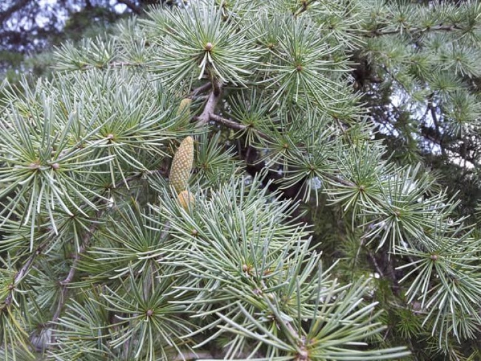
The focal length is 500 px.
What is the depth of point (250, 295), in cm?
28.5
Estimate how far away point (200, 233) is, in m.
0.330
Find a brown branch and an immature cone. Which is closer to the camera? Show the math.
Brown branch: pixel (82, 251), depth ~ 41.9 cm
Immature cone: pixel (181, 165), depth ~ 37.3 cm
Depths: 37.3 < 41.9
Closer to the camera: immature cone
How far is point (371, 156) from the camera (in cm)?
42.1
